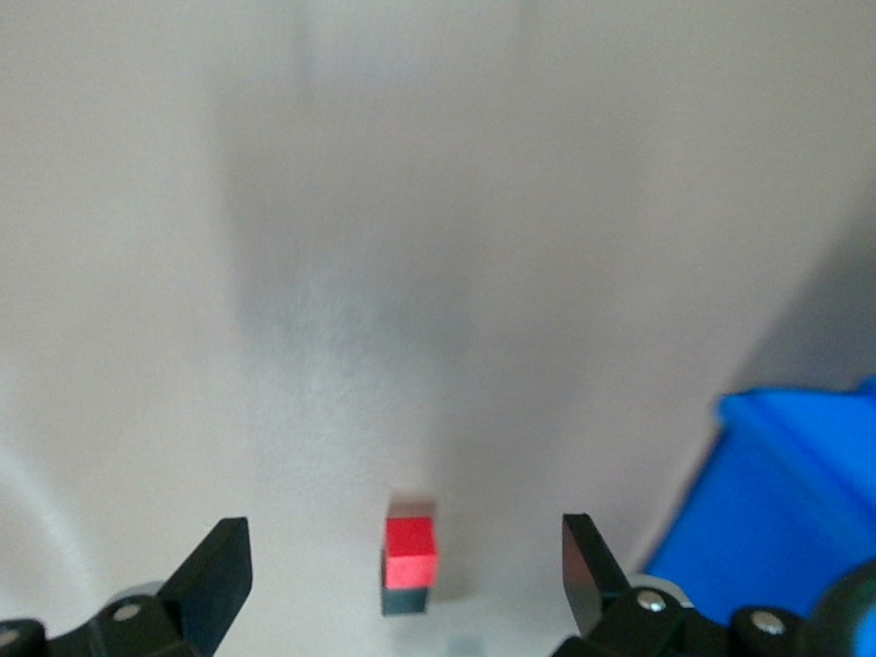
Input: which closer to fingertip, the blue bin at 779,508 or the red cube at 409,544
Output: The red cube
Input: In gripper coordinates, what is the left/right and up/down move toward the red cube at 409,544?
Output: 9 mm left, then 113 mm down
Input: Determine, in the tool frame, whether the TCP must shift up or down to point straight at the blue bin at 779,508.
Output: Down
